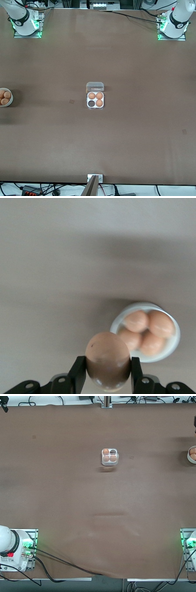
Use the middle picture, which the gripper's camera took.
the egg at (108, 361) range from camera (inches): 6
